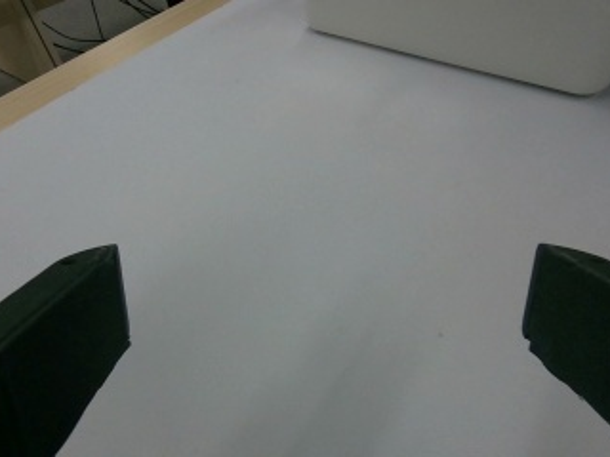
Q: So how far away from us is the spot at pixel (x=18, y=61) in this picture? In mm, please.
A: I'd estimate 1573 millimeters.
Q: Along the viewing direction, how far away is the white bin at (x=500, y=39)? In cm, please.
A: The camera is 31.1 centimeters from the white bin at (x=500, y=39).
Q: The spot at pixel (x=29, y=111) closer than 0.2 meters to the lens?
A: no
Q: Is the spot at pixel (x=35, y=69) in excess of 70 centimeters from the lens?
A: yes
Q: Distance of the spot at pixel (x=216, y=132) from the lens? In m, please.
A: Somewhere near 0.311 meters.
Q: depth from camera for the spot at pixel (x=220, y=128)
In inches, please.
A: I'd say 12.4 inches.
